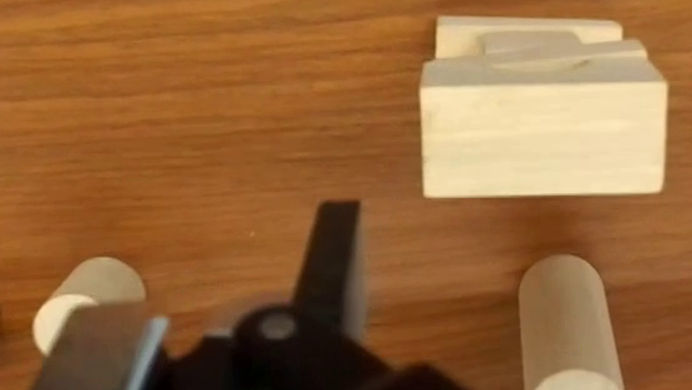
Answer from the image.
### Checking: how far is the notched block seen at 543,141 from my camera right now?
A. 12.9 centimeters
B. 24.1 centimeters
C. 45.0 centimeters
B.

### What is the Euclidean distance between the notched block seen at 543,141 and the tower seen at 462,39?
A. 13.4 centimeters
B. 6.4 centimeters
B.

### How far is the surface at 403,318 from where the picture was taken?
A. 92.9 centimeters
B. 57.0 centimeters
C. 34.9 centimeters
C.

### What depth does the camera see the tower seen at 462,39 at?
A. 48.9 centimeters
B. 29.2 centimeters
B.

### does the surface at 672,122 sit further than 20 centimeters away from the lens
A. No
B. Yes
B.

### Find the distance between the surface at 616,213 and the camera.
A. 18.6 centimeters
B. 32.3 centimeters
B.

